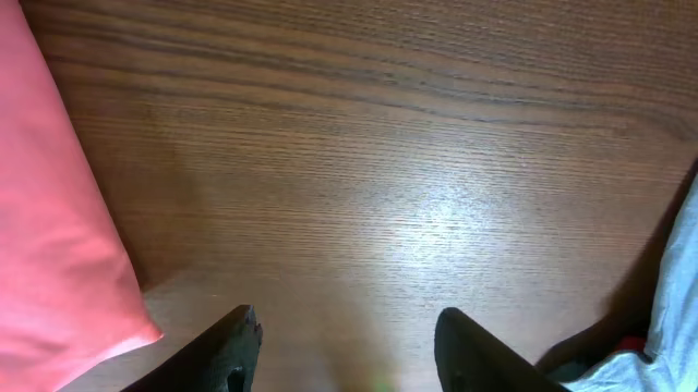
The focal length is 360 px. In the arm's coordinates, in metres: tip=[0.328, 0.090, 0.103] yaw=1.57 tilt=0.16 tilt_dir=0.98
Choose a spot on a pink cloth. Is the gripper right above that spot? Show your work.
Pink cloth: pixel (76, 321)
Where the gripper would land: (319, 157)
Gap right in the picture ≈ -0.116 m
Gap up in the picture ≈ -0.053 m
Picture right, in the arm's axes = (cos(yaw), sin(yaw)) = (cos(1.57), sin(1.57)) = (0.001, 1.000)
Picture up, in the arm's axes = (-sin(yaw), cos(yaw)) = (-1.000, 0.001)
Move = gap right × picture right + gap up × picture up = -0.116 × (0.001, 1.000) + (-0.053) × (-1.000, 0.001) = (0.053, -0.116) m
Goal = tip + move = (0.328, 0.090) + (0.053, -0.116) = (0.381, -0.026) m
Length of the move = √(0.053² + (-0.116)²) = 0.128 m
Lined up (within 0.02 m)? 0.128 ≥ 0.02, so no
